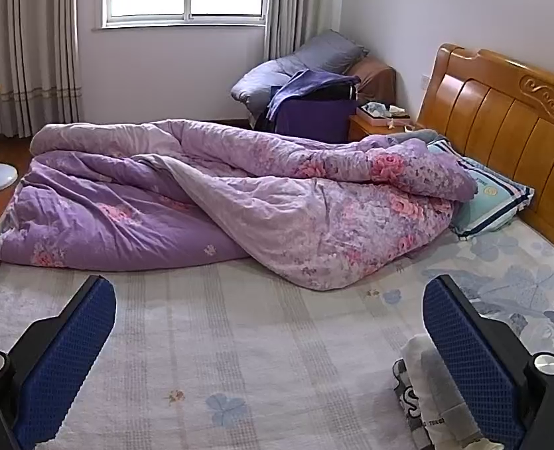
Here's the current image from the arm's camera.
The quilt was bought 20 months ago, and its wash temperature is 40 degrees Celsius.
How far is the pillow at 488,197 from where the picture was taken? Reply in plain English. -> Relative to the camera, the pillow at 488,197 sits at a depth of 1.39 m.
Could you figure out which of the rumpled purple floral quilt at 243,197 and the bed at 203,403 is farther away? Reply in plain English. -> When the rumpled purple floral quilt at 243,197 and the bed at 203,403 are compared by camera distance, the farther is the rumpled purple floral quilt.
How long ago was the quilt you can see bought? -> The quilt was bought 20 months ago.
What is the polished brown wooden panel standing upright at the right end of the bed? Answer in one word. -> Headboard
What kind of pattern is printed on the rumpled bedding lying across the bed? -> It has a floral pattern with pink flowers.
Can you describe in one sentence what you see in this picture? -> I see a bedroom with a rumpled quilt on a large bed, a wooden headboard on the right, a window and curtains at the back, and my two gripper fingers in the foreground.
